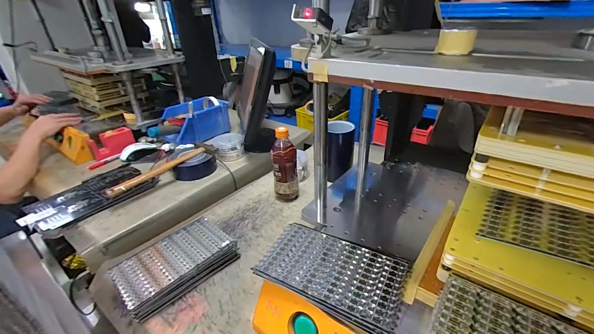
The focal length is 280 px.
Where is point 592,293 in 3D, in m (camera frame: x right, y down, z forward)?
(0.307, 0.131, 0.293)

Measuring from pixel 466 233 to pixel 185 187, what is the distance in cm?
70.3

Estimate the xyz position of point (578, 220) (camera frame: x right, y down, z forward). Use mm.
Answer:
(341, 65, 342)

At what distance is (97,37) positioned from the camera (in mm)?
1391

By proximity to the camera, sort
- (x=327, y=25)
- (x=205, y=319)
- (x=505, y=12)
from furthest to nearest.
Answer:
(x=505, y=12) > (x=205, y=319) > (x=327, y=25)

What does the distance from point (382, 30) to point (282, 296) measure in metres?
0.491

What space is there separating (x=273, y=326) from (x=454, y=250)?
0.269 m

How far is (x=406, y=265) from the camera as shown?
1.343 ft

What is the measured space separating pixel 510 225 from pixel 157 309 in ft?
1.768

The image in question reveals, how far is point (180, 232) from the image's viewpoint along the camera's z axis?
1.938ft

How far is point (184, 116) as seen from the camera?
1.024 m

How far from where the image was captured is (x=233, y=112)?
121.1 cm

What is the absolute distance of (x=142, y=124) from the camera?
3.597 feet

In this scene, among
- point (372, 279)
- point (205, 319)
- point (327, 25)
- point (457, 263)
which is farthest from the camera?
point (205, 319)

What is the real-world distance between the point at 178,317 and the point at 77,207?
0.472 metres

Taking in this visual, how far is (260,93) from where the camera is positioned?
84.3cm

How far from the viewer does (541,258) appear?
0.325m

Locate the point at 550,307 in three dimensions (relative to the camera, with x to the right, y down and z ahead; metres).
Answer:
(0.270, 0.150, 0.301)

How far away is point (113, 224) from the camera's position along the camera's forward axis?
674 mm

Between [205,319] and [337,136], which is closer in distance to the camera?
[205,319]

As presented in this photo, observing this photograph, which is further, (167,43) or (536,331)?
(167,43)

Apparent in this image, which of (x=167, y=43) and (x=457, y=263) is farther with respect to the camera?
(x=167, y=43)

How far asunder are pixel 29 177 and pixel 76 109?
712 millimetres
